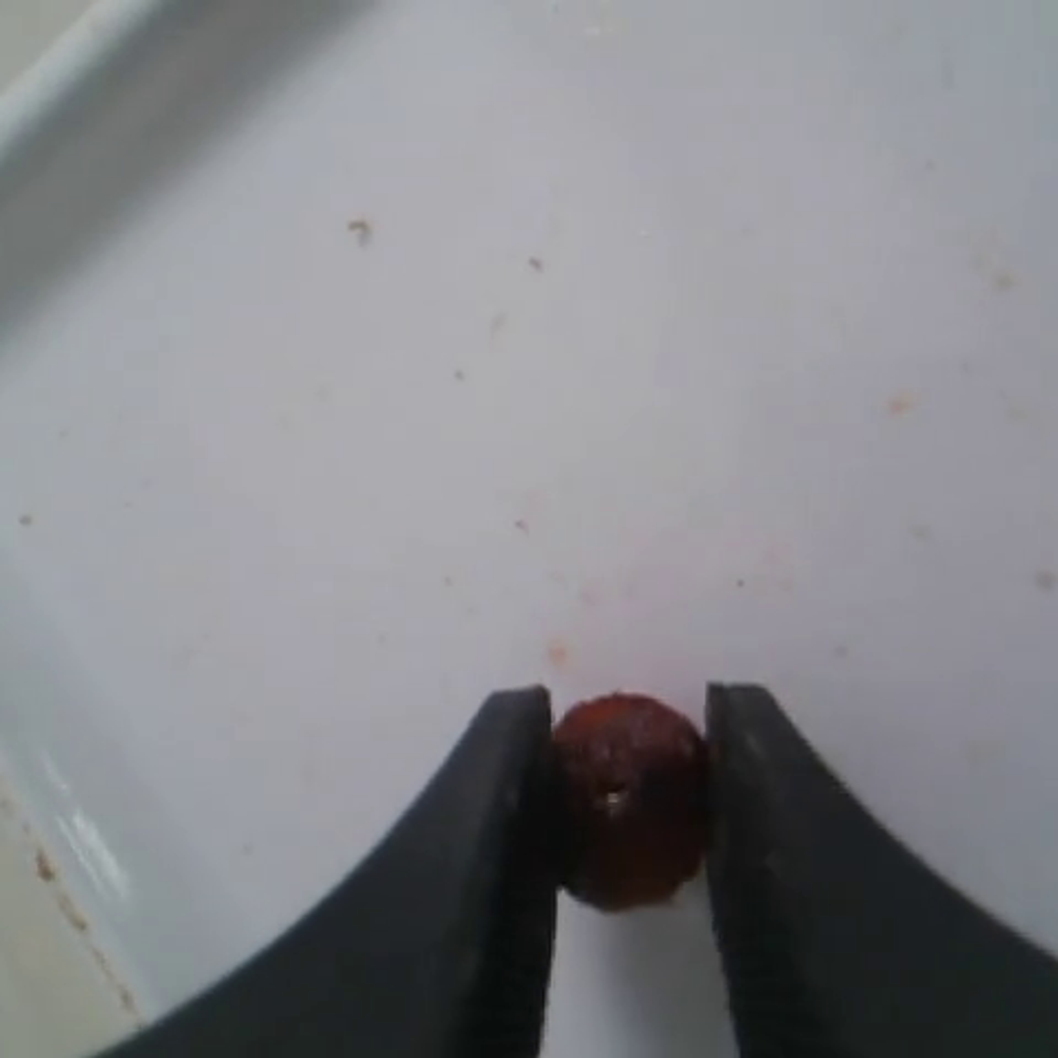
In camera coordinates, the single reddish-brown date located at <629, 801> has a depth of 0.10 meters.
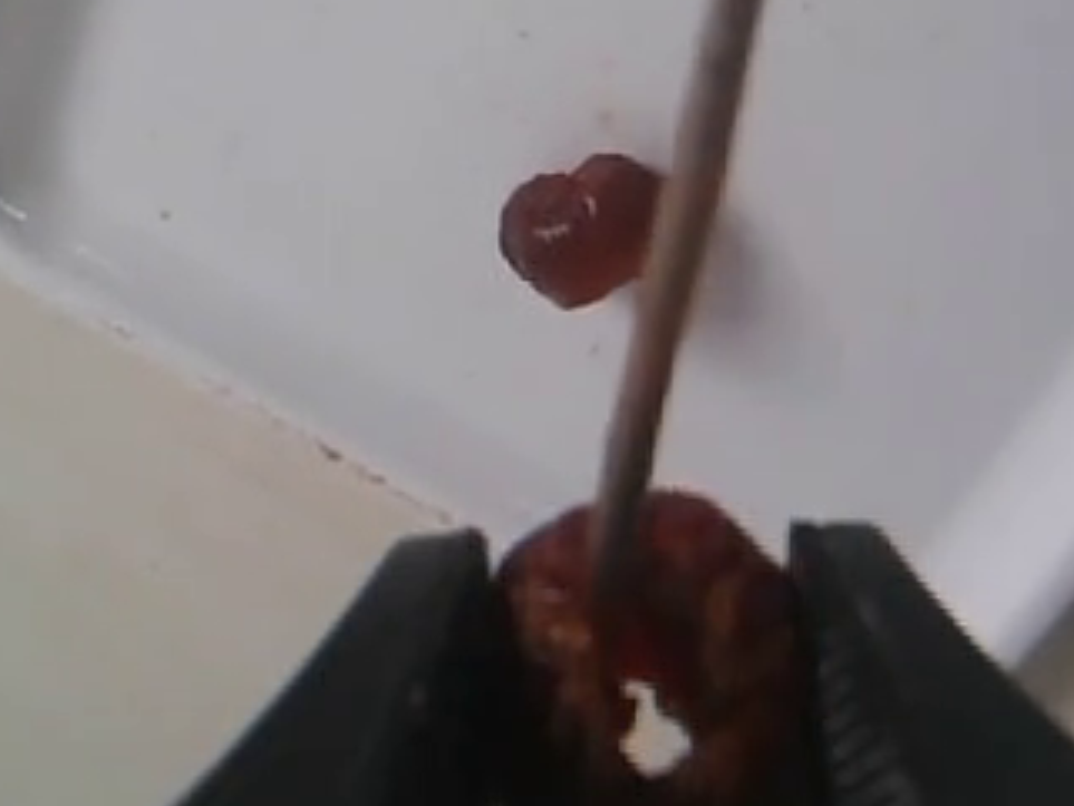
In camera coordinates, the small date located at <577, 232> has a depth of 0.23 meters.
